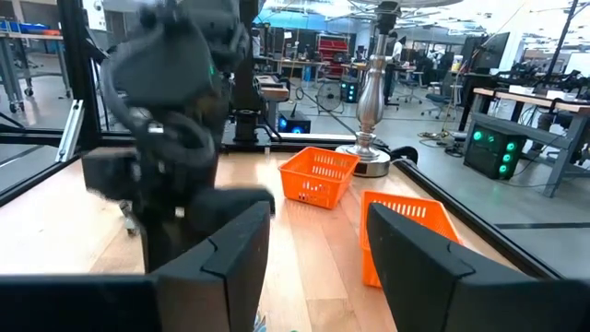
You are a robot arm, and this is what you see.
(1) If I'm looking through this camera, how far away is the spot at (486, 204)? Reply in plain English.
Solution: Roughly 2.47 metres.
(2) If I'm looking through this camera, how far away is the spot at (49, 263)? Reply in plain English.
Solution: Roughly 0.34 metres.
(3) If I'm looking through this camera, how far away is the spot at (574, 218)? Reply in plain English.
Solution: Roughly 2.33 metres.
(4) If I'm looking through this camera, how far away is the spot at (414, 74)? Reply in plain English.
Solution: Roughly 4.42 metres.
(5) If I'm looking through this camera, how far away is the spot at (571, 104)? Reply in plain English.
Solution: Roughly 2.42 metres.
